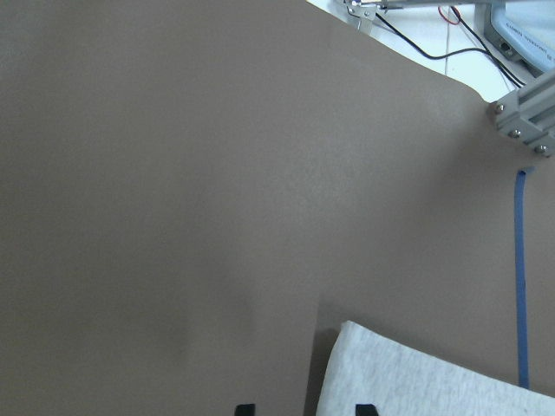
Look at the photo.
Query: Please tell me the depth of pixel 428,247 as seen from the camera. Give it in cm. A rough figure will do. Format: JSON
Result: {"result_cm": 28}
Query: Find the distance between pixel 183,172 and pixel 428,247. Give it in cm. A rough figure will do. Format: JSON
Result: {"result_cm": 17}
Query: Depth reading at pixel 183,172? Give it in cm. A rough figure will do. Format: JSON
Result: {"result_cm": 23}
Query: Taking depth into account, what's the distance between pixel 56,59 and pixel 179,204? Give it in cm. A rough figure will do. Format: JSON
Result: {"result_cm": 10}
